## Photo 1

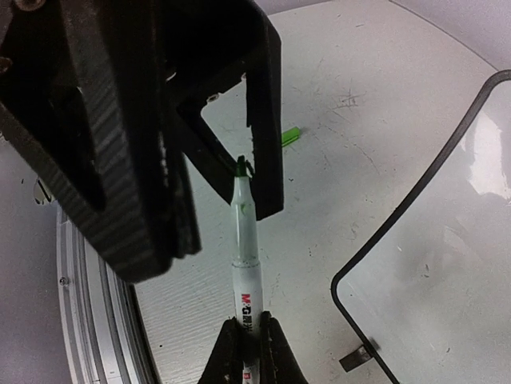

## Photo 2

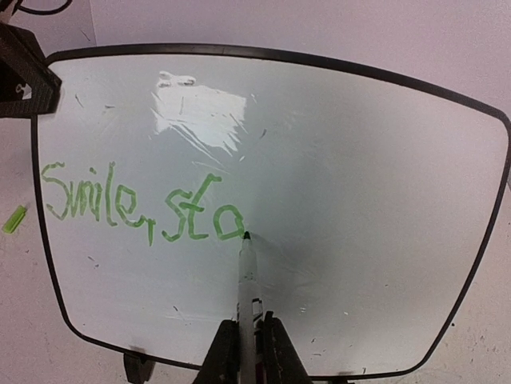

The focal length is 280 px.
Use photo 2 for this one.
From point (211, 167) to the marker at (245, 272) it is 0.05 meters.
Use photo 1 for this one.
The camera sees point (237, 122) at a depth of 0.36 meters.
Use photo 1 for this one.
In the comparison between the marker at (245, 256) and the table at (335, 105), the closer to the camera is the marker.
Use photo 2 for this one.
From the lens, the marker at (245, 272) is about 0.12 meters away.
